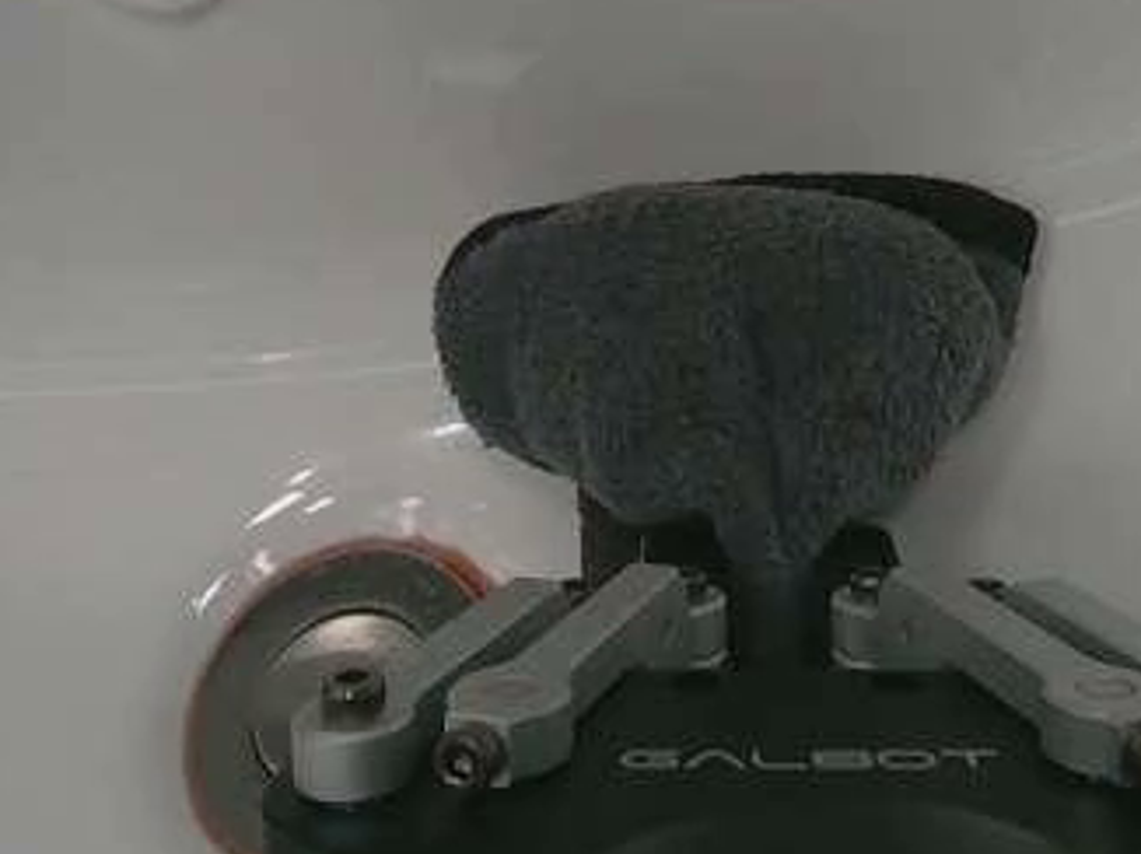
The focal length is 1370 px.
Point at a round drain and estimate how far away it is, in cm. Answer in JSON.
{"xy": [348, 603], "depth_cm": 24.9}
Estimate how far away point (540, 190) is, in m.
0.242
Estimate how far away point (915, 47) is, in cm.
21.5
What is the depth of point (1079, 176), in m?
0.219
